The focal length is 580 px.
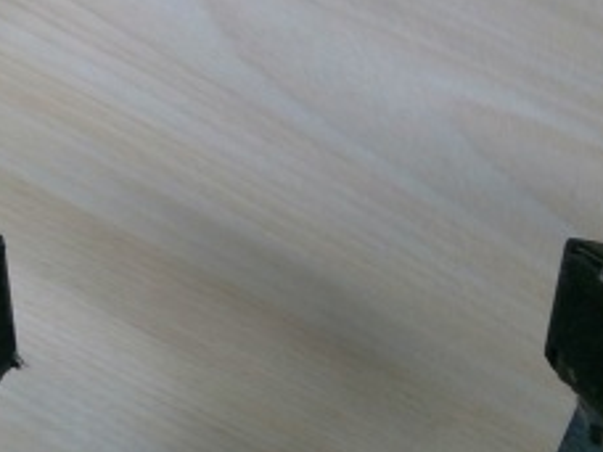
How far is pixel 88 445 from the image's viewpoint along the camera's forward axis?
134mm

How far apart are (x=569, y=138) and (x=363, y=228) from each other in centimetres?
5.5

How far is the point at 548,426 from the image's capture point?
0.479ft

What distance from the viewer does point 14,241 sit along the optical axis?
134 millimetres

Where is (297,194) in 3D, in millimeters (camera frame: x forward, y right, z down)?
(141, -1, -8)

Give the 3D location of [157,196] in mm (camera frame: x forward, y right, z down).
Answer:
(137, -35, -7)

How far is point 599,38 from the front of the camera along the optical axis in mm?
151

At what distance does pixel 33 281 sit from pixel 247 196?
56mm

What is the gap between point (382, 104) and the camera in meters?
0.145

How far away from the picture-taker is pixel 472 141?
0.482 ft

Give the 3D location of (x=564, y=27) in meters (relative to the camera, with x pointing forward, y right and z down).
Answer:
(0.151, 0.064, -0.049)

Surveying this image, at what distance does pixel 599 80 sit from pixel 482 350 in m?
0.072

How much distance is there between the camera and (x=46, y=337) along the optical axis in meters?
0.133

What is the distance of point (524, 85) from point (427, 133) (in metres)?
0.027

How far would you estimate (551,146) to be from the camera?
0.149 meters

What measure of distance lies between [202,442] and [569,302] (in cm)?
8.8

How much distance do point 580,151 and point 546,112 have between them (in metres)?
0.013

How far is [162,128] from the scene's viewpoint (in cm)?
13.8
